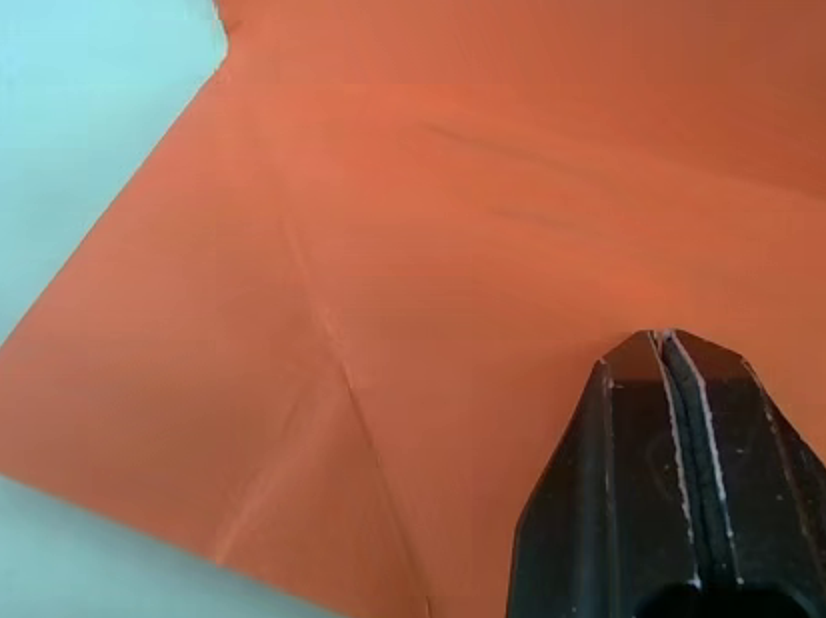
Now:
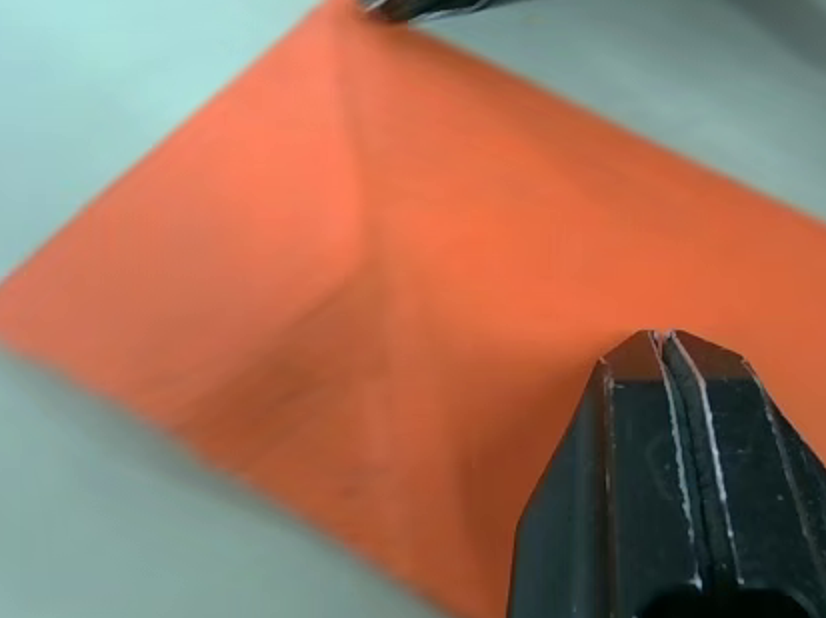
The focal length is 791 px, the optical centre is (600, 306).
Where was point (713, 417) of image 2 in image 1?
on the gripper
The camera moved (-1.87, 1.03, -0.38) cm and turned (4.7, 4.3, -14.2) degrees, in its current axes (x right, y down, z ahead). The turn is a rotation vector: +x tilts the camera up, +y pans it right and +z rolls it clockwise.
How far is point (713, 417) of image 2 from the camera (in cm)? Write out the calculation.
Match in image 1: it moves with the camera, so can't triangulate
Depth ≈ 7.1 cm
